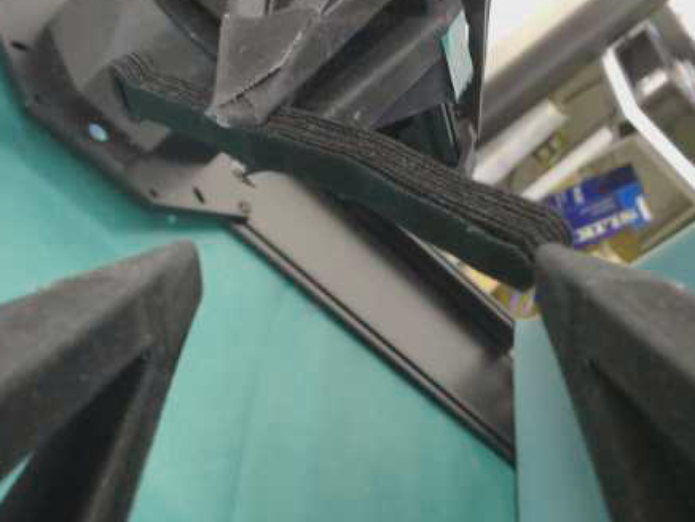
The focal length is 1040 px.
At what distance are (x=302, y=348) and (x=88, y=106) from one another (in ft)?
0.611

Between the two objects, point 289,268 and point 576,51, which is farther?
point 576,51

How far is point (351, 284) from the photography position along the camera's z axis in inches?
28.21

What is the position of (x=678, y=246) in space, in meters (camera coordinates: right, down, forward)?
(0.261, -0.011, 0.803)

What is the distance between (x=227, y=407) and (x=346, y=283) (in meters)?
0.197

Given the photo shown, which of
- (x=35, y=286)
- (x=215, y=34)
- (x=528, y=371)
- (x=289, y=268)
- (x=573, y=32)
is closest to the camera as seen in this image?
(x=35, y=286)

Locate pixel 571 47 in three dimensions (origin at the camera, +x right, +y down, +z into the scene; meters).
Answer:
(0.561, -0.537, 2.549)

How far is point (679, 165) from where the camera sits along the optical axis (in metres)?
2.310

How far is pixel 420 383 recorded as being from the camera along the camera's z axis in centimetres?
68.6

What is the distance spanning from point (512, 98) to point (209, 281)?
216.5 cm

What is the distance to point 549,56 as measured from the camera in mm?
2575

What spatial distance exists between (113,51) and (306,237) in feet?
0.662

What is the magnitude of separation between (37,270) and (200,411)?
0.105 meters

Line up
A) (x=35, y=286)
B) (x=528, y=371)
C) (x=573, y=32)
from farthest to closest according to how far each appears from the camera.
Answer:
(x=573, y=32)
(x=528, y=371)
(x=35, y=286)

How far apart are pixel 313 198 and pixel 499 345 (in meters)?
0.206

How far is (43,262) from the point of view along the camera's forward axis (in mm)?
499

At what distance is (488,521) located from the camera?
2.156 ft

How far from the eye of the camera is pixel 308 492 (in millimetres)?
543

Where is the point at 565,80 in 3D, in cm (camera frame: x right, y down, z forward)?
(55.9, -46.5, 262.0)

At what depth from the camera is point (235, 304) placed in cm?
59.3

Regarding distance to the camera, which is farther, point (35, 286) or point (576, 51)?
point (576, 51)

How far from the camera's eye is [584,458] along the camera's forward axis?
69.3cm

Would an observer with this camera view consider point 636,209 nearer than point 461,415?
No
